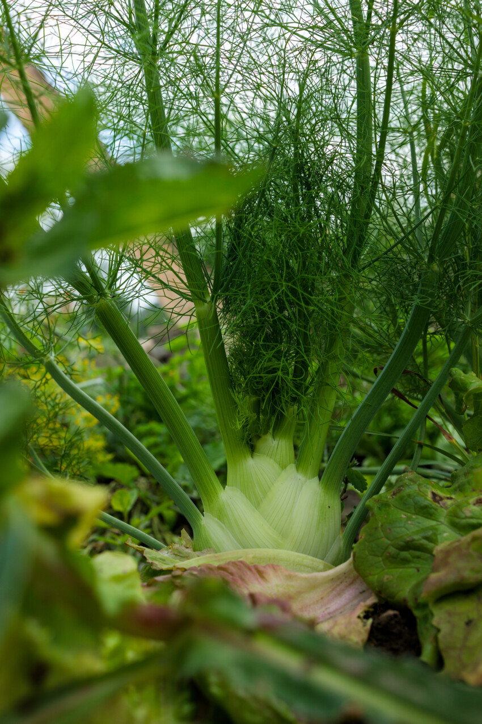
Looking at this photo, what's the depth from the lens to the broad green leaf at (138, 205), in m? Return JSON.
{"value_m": 0.237}

